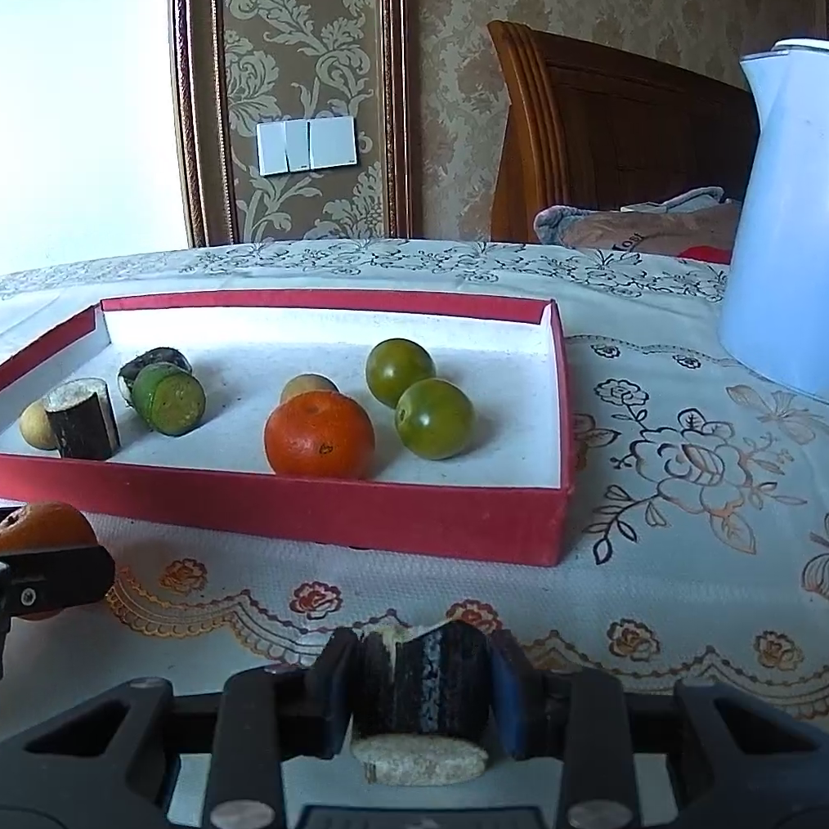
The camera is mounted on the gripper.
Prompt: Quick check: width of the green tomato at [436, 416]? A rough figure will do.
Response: 3 cm

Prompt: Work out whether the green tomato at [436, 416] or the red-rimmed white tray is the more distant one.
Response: The green tomato

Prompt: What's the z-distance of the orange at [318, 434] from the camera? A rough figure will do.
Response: 23 cm

